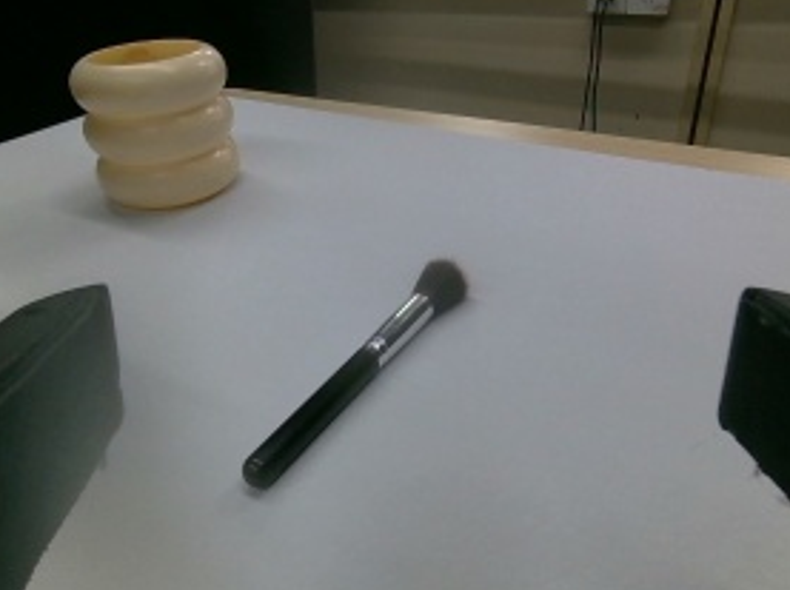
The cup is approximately 9.7 centimeters in width.
